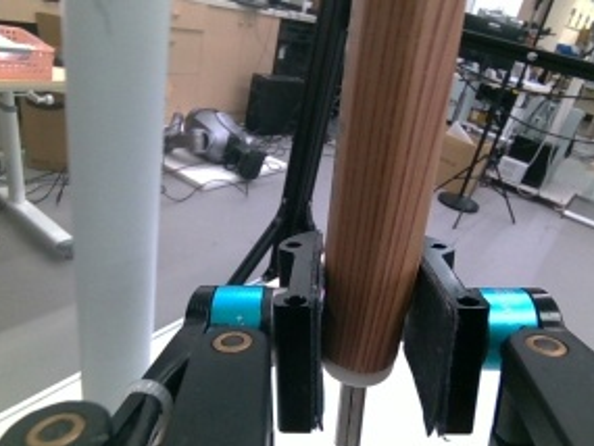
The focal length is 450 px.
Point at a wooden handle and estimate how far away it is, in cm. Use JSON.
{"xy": [403, 42], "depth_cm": 7.3}
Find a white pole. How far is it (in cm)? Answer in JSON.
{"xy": [115, 30], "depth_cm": 8.2}
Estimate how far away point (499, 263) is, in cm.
232.3
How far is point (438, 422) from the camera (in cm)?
8.2
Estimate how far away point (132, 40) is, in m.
0.084
